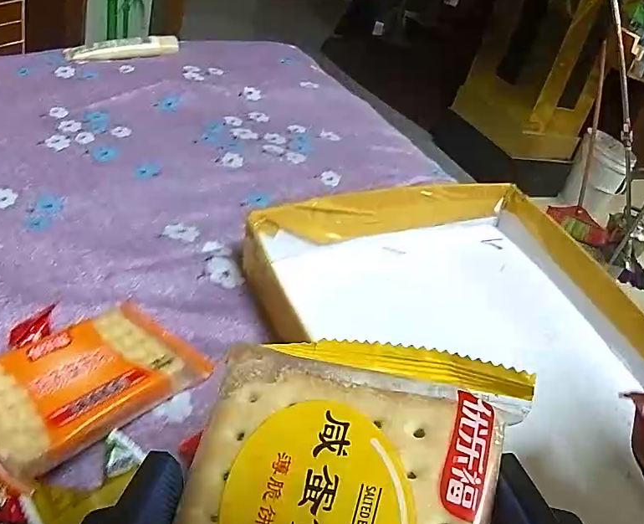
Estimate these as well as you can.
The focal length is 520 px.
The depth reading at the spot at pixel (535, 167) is 217 cm.
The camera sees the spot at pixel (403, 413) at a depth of 11 cm.
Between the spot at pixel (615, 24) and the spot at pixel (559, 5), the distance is 24 cm.
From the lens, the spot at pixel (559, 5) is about 171 cm away.
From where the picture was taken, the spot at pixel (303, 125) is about 52 cm away.
